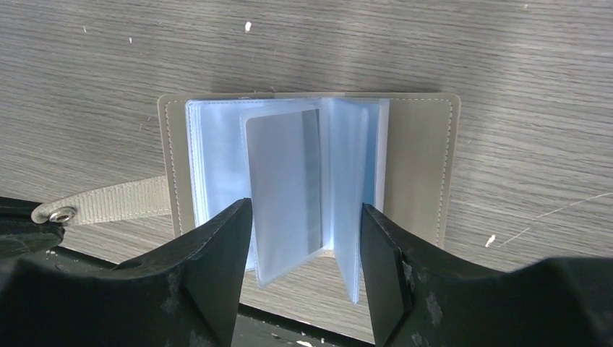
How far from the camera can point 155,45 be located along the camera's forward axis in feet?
0.636

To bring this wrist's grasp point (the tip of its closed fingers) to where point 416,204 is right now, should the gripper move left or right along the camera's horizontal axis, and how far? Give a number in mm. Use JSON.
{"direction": "right", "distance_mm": 67}

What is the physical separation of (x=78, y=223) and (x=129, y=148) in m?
0.087

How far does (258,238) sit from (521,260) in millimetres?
151

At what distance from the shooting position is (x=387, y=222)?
0.382ft

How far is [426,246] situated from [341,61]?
117 millimetres

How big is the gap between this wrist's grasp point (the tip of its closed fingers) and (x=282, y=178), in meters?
0.021

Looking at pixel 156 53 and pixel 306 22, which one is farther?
pixel 156 53

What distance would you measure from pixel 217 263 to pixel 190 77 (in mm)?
139

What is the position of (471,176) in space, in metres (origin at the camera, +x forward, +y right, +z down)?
(0.173, 0.091, 0.001)

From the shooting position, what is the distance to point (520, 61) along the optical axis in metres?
0.153

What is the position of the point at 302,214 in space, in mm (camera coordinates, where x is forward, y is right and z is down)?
(172, -3, 22)

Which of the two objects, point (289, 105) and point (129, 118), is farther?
point (129, 118)

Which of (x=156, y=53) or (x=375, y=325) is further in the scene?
(x=156, y=53)

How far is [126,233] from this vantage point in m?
0.242

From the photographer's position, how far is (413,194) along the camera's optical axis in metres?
0.183

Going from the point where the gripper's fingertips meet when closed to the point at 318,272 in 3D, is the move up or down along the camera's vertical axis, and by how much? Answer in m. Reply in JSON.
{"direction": "down", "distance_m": 0.049}

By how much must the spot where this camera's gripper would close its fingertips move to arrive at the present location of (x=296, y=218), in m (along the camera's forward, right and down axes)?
(0.021, -0.004, 0.007)

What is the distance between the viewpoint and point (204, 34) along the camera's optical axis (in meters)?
0.185

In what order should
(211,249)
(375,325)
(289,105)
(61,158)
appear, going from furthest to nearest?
(61,158) → (289,105) → (375,325) → (211,249)

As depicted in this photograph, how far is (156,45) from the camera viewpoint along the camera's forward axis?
19.4cm

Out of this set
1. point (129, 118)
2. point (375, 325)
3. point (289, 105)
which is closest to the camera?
point (375, 325)

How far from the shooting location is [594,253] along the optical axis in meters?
0.169

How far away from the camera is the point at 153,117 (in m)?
0.208

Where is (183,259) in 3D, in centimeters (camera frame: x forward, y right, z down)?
(7.9, -3.1, 2.2)

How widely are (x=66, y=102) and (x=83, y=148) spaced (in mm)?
34
